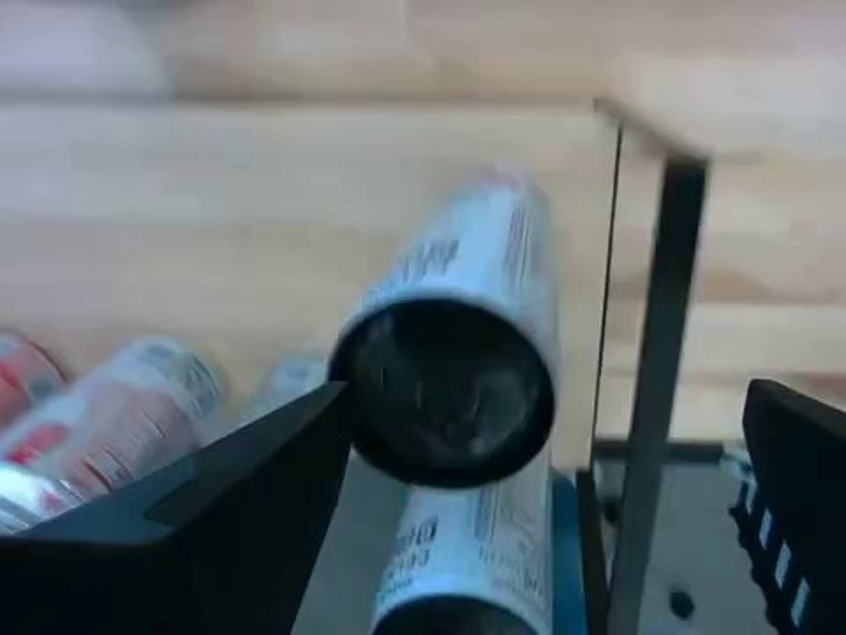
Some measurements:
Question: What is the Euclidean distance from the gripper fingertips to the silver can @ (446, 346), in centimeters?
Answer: 5 cm

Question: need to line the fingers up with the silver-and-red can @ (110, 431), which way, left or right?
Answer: Left

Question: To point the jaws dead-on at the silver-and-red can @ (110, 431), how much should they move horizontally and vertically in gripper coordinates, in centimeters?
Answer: Left 18 cm; down 8 cm

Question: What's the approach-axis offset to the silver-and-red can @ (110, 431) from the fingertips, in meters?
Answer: 0.12 m

